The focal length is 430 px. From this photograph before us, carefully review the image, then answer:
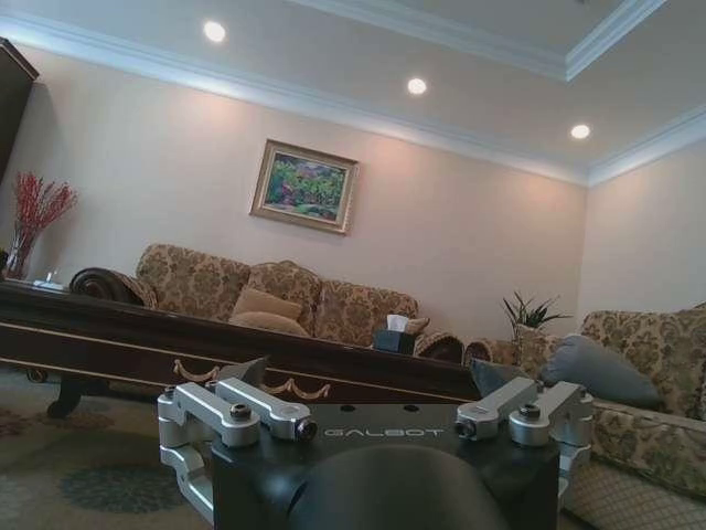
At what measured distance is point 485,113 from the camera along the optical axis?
3.472 m

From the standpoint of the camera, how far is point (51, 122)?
3212mm

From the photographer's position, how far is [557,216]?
3.915m

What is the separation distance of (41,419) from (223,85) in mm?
2761

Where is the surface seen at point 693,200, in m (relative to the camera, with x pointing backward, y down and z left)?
(-2.934, -0.464, -2.374)

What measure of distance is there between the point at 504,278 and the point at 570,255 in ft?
2.343

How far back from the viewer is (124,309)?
1158 millimetres

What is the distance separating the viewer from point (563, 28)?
2.638 m

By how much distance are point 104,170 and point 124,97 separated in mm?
609

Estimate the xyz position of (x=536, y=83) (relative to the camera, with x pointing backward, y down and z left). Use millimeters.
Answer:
(-3000, -1293, -1324)

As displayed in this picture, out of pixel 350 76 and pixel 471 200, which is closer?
pixel 350 76

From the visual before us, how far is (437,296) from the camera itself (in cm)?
358.3

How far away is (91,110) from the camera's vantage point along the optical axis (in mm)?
3277

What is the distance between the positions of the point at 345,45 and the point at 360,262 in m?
1.586

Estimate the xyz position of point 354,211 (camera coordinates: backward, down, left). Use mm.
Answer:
(-3556, -464, -58)

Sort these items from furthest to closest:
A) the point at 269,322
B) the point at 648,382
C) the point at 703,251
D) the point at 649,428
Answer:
the point at 703,251 > the point at 269,322 > the point at 648,382 > the point at 649,428

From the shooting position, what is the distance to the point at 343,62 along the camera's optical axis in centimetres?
316.1

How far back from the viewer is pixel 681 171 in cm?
308.1

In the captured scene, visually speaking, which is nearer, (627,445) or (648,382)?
(627,445)

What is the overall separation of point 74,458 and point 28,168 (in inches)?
105.11

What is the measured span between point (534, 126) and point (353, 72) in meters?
1.553

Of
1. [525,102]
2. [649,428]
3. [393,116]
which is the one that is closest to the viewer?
[649,428]

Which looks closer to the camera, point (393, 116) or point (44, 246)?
point (44, 246)
